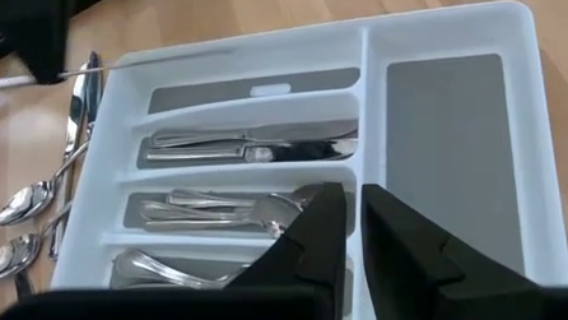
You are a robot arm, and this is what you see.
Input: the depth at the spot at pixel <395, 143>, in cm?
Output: 34.1 centimeters
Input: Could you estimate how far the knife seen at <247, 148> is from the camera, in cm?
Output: 38.7 centimeters
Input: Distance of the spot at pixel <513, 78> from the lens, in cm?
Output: 31.6 centimeters
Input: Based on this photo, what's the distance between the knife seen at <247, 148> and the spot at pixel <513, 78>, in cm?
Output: 23.4 centimeters
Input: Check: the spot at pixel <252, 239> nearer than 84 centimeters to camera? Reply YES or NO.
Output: YES
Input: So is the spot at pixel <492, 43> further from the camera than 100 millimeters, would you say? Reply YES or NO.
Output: YES
